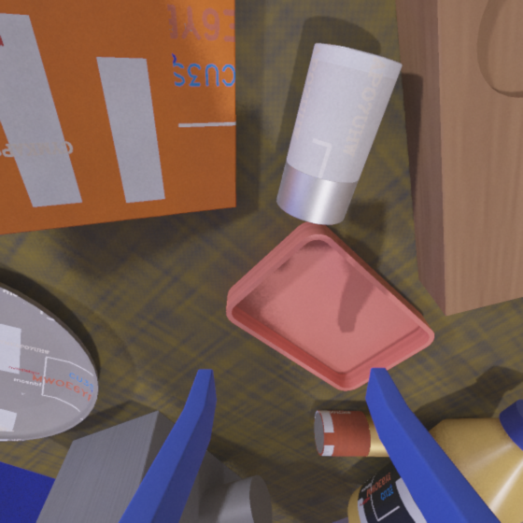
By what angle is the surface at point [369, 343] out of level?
0 deg
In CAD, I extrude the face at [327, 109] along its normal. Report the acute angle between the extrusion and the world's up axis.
32 deg
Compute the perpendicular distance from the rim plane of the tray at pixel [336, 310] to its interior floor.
1 cm
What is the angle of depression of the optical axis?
57 deg
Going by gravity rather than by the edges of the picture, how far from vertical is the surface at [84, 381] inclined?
70 deg
